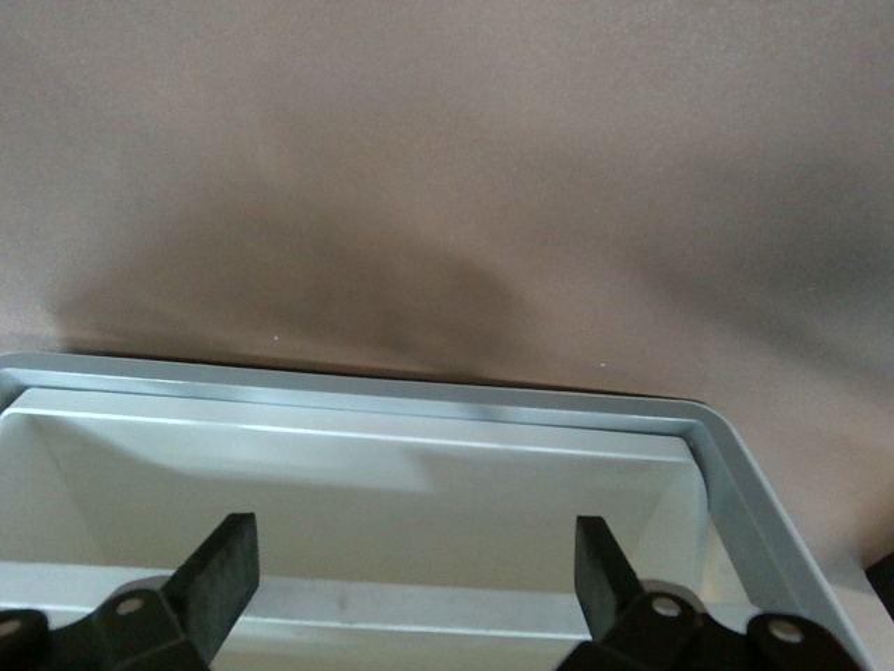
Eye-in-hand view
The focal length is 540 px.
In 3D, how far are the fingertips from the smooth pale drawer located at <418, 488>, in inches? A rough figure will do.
approx 2 inches
